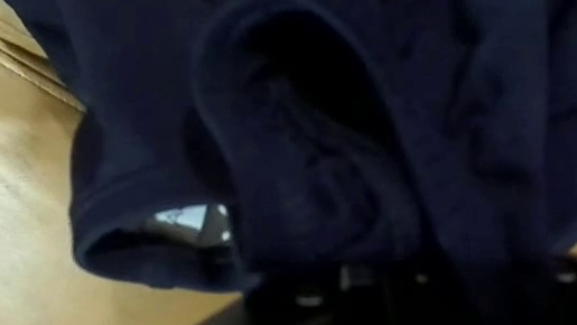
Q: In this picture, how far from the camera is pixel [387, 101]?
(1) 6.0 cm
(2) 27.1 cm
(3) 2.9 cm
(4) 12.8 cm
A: 4
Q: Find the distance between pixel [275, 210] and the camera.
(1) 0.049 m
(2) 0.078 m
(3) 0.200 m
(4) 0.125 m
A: 4
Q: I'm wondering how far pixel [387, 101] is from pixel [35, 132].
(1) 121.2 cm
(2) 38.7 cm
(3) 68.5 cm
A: 2
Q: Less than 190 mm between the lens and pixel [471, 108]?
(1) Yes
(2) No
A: 1
